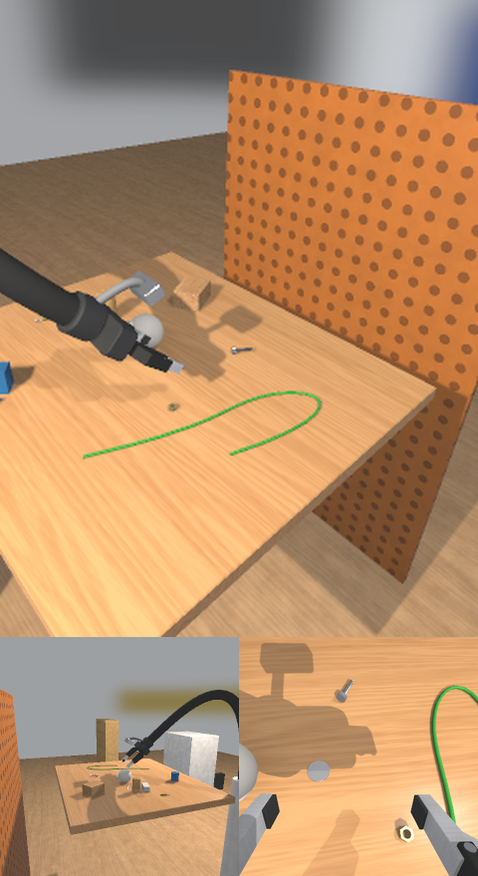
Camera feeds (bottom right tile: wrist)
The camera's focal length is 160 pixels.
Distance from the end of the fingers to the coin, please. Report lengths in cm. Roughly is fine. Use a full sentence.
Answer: The Euclidean distance from the gripper fingertips to the coin is 8 cm.
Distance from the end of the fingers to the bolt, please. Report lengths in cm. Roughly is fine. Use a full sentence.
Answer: The Euclidean distance from the gripper fingertips to the bolt is 16 cm.
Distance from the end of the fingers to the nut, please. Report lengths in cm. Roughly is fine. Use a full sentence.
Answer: The Euclidean distance from the gripper fingertips to the nut is 9 cm.
